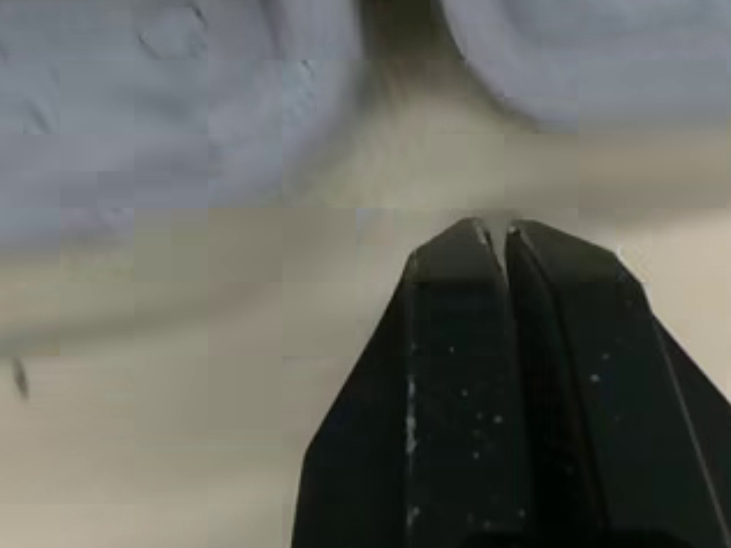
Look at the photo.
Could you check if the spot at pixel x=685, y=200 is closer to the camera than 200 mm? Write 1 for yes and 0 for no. 1
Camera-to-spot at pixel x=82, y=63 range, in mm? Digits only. 92
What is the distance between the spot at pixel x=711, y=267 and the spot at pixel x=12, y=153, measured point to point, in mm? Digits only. 77
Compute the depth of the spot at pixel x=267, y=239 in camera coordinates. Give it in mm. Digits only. 102
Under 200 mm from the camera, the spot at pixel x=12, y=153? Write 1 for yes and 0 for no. 1
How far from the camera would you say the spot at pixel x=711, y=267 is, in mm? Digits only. 103
